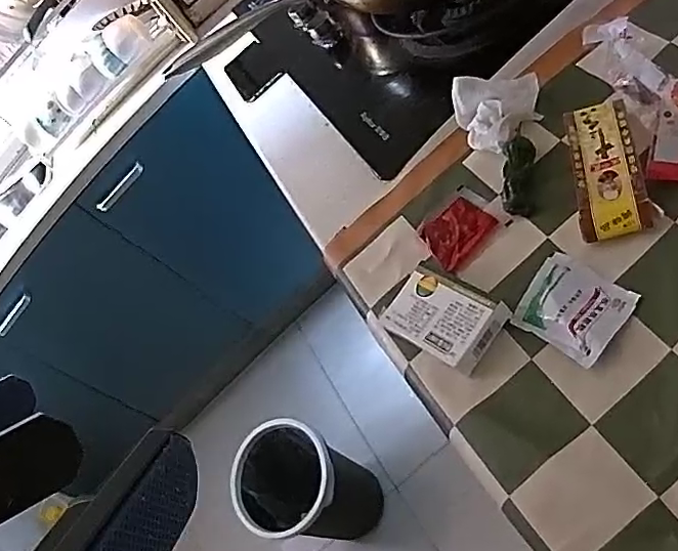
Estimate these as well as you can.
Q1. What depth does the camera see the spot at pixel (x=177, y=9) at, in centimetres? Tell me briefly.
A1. From the viewpoint of this photo, the spot at pixel (x=177, y=9) is 113.4 centimetres away.

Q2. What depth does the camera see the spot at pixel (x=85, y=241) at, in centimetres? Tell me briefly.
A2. From the viewpoint of this photo, the spot at pixel (x=85, y=241) is 131.0 centimetres away.

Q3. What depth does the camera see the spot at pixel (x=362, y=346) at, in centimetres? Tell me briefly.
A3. From the viewpoint of this photo, the spot at pixel (x=362, y=346) is 157.9 centimetres away.

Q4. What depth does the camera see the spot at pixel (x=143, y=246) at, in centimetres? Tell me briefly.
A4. From the viewpoint of this photo, the spot at pixel (x=143, y=246) is 138.3 centimetres away.

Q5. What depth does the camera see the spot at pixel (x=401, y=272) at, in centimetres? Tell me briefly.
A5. From the viewpoint of this photo, the spot at pixel (x=401, y=272) is 57.7 centimetres away.

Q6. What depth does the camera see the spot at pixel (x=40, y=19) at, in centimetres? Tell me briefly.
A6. From the viewpoint of this photo, the spot at pixel (x=40, y=19) is 108.2 centimetres away.

